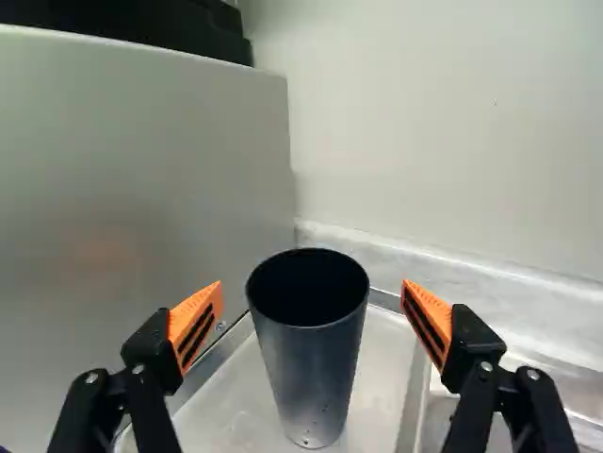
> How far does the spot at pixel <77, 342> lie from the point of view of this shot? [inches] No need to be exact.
6 in
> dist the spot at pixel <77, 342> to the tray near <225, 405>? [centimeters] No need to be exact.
16 cm
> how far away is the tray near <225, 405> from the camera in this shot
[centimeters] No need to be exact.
24 cm
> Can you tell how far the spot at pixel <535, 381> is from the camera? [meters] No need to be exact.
0.09 m
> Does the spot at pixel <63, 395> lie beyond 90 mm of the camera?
Yes
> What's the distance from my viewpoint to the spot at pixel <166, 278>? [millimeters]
204 mm
